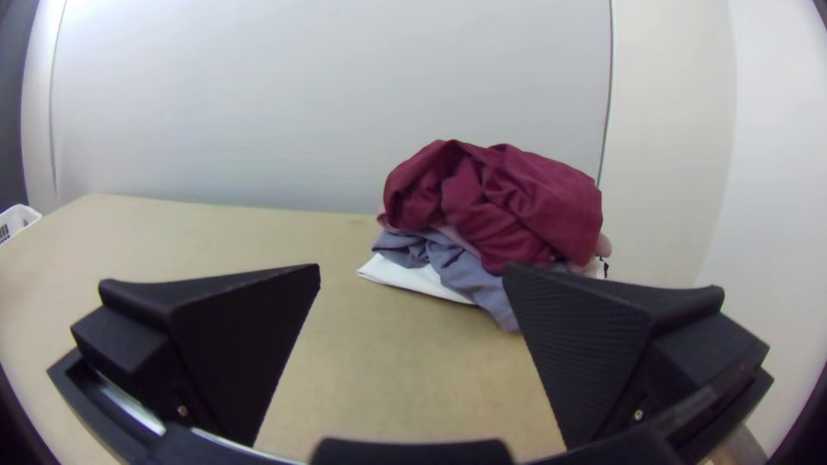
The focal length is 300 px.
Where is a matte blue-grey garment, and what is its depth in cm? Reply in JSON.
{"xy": [414, 251], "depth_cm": 33.7}
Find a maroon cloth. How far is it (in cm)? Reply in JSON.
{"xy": [515, 199], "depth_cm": 26.6}
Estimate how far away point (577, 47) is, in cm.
57.0
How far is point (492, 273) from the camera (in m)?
0.26
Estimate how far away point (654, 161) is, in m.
0.53
